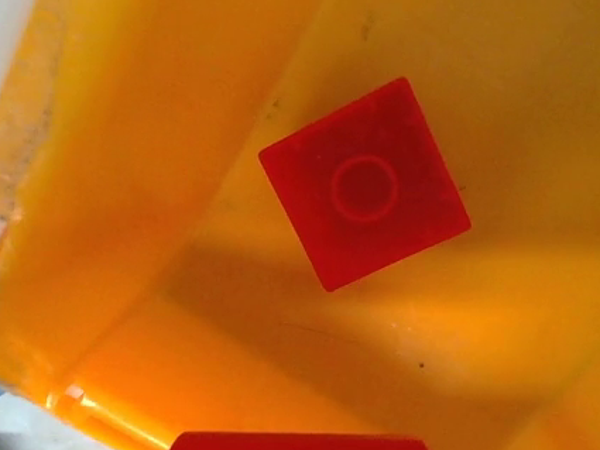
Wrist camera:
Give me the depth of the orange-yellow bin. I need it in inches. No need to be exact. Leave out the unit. 5
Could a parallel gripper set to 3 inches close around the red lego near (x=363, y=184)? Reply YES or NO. YES.
